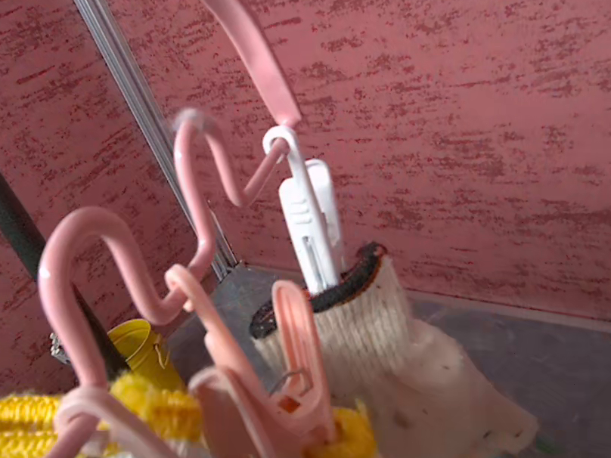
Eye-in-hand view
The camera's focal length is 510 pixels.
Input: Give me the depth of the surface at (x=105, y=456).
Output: 4.0 in
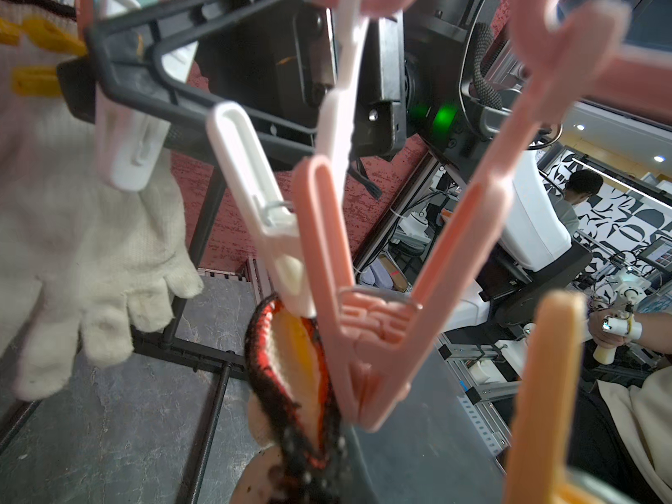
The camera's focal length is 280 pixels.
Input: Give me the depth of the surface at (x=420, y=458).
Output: 19.8 in
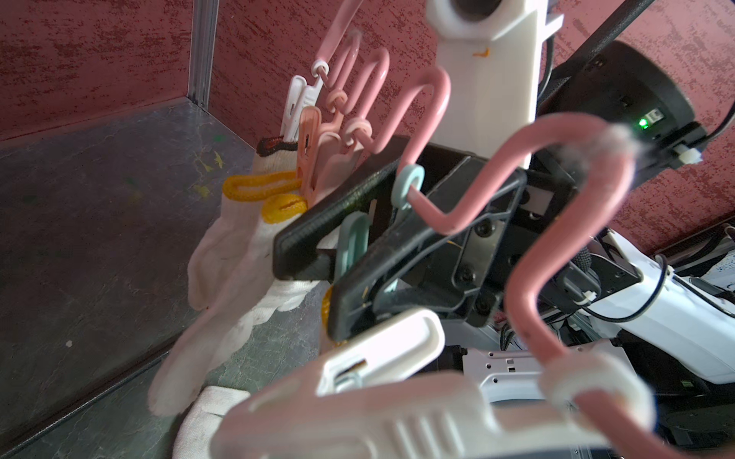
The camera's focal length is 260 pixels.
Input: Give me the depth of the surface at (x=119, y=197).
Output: 16.7 in
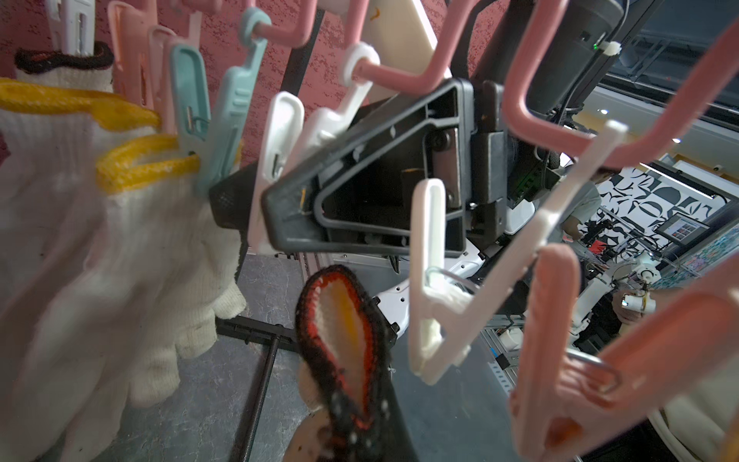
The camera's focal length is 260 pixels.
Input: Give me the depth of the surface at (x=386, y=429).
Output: 2.5 in
